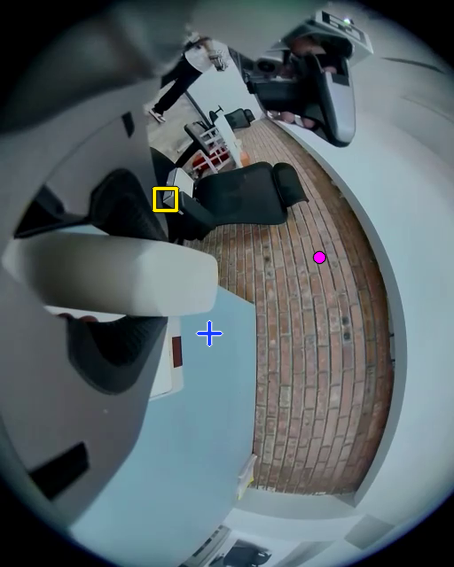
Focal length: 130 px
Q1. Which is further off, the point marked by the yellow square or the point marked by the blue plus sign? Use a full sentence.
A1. Depth comparison of the point marked by the yellow square and the point marked by the blue plus sign: the farther is the point marked by the yellow square.

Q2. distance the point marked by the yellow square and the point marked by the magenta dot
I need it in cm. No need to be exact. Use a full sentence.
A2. The real-world distance between the point marked by the yellow square and the point marked by the magenta dot is approximately 86 centimetres.

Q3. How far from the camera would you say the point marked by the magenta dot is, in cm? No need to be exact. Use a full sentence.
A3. By my estimate, the point marked by the magenta dot is 64 centimetres from the camera.

